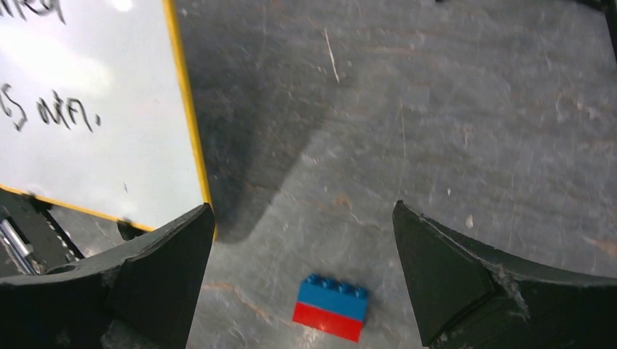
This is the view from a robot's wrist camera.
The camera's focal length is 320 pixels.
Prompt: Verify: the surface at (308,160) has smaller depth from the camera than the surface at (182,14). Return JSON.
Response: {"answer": true}

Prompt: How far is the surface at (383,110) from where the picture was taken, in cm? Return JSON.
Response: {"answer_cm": 33.7}

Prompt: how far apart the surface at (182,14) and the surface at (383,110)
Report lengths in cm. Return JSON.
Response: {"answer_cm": 30.3}

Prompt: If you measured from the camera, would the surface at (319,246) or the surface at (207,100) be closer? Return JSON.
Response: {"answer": "surface at (319,246)"}

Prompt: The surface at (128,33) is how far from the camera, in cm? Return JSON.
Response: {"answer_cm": 22.9}

